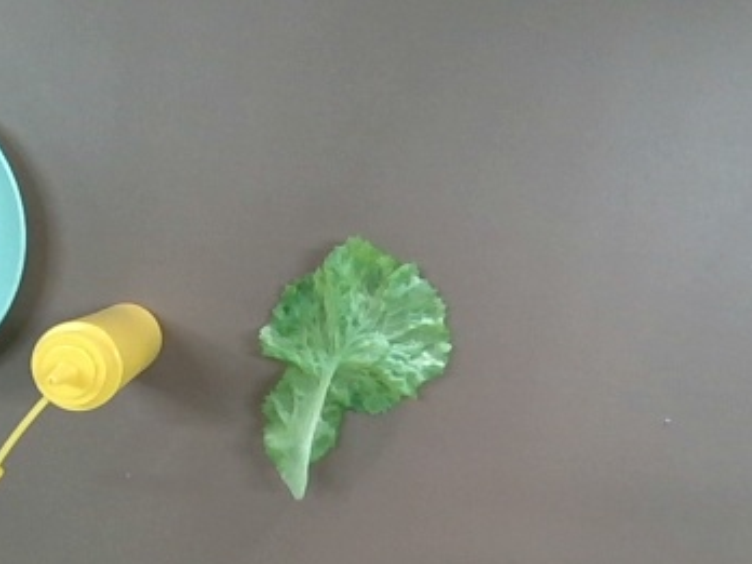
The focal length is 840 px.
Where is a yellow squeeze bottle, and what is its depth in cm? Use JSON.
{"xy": [85, 357], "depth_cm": 42.9}
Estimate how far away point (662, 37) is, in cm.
53.8
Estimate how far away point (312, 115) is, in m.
0.550
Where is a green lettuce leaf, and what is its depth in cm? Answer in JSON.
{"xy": [359, 329], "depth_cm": 55.6}
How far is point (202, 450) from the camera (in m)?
0.591
